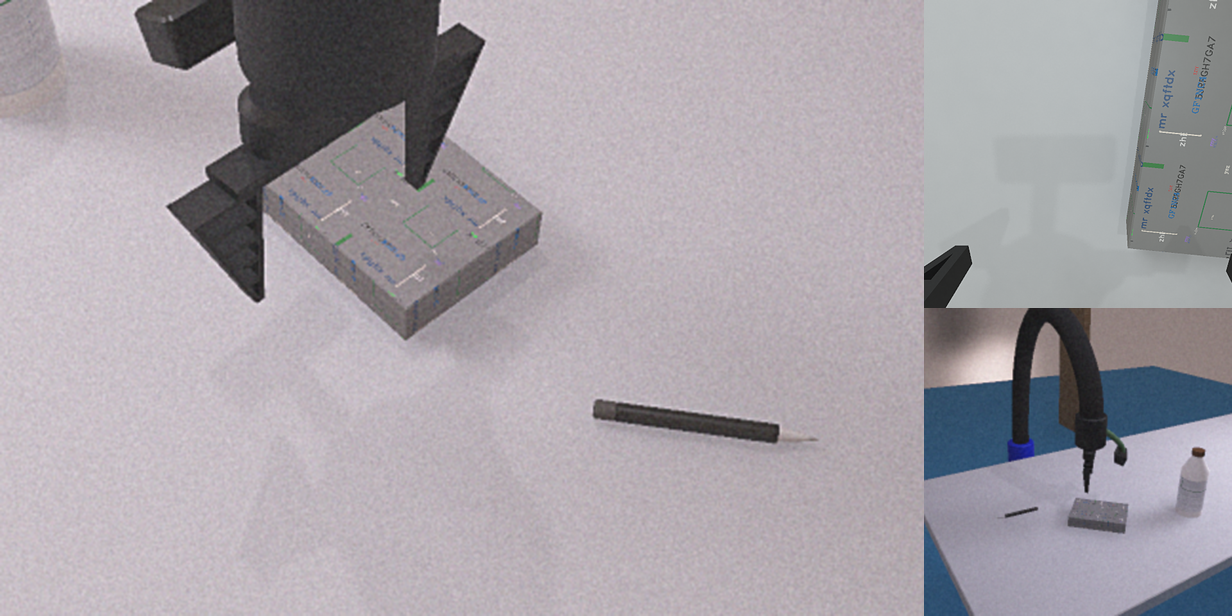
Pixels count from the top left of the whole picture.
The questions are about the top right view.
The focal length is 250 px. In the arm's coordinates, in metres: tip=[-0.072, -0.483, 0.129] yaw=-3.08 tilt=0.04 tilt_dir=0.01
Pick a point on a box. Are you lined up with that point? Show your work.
Box: at (1226, 131)
Where the gripper would land: (1106, 176)
Offset right in the image ≈ 0.051 m
Offset up in the image ≈ 0.038 m
Image right, in the arm's axes = (cos(yaw), sin(yaw)) = (cos(-3.08), sin(-3.08)) = (-0.998, -0.062)
Image up, in the arm's axes = (-sin(yaw), cos(yaw)) = (0.062, -0.998)
Move = offset right × image right + offset up × image up = 0.051 × (-0.998, -0.062) + 0.038 × (0.062, -0.998) = (-0.049, -0.041) m
New position = tip + move = (-0.072, -0.483) + (-0.049, -0.041) = (-0.121, -0.524) m
Length of the move = √((-0.049)² + (-0.041)²) = 0.064 m
Lined up (within 0.02 m)? 0.064 ≥ 0.02, so no
